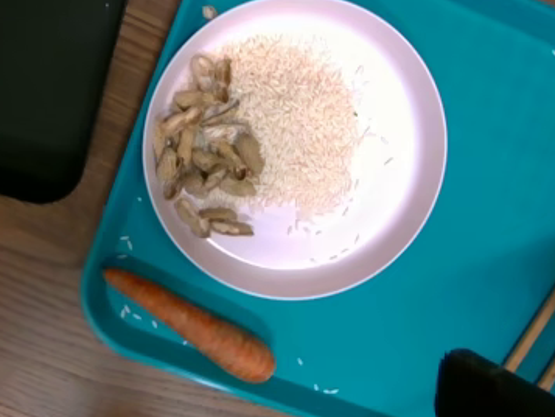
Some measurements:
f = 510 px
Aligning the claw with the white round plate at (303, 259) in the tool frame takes 7 cm to the right and 12 cm down.
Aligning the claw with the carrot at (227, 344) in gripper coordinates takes 2 cm to the right and 16 cm down.
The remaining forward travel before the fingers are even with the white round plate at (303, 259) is 21 cm.
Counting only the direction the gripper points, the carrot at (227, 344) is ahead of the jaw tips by 17 cm.
